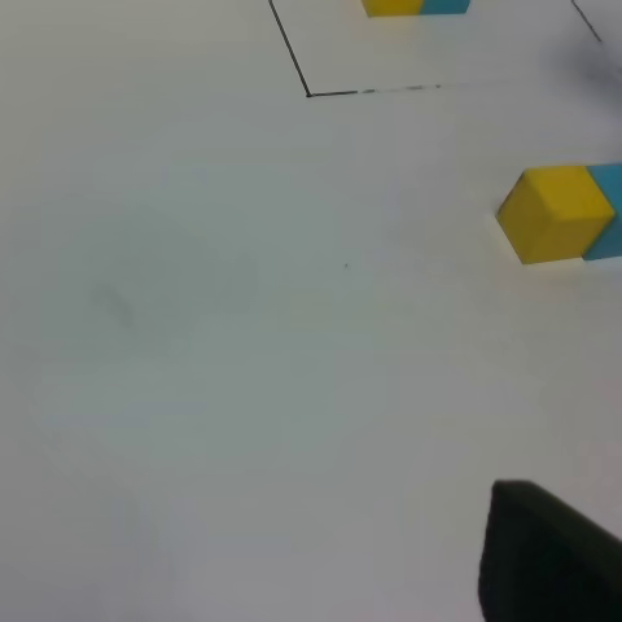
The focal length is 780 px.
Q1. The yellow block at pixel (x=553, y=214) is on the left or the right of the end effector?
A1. right

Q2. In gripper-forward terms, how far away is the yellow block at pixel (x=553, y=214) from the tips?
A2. ~318 millimetres

